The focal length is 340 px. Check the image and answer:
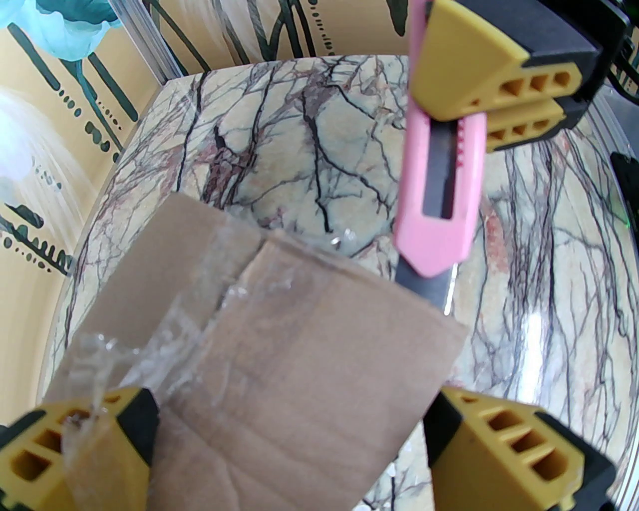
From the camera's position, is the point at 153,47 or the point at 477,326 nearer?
the point at 477,326

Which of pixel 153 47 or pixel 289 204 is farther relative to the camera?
pixel 153 47

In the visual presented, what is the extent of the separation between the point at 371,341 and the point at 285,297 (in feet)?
0.095

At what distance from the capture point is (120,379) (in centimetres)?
10.0

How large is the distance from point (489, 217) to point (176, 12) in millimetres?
567

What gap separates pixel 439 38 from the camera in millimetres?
76

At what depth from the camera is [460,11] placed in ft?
0.219

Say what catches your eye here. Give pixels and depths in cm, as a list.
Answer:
- knife (439, 199): 9.1 cm
- box (279, 379): 8.8 cm

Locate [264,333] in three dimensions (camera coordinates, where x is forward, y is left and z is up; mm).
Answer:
(96, 7, -26)

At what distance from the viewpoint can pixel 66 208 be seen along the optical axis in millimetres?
393

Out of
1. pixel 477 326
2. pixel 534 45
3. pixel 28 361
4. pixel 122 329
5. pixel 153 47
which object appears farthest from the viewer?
pixel 153 47

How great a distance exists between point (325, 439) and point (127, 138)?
0.561m

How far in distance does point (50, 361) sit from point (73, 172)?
0.267m

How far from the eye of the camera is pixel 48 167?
35.3 centimetres

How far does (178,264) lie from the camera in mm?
116

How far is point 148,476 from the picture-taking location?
0.254ft

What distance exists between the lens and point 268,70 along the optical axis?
459mm

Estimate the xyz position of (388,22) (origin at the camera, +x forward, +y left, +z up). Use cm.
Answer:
(41.3, -15.4, 34.9)
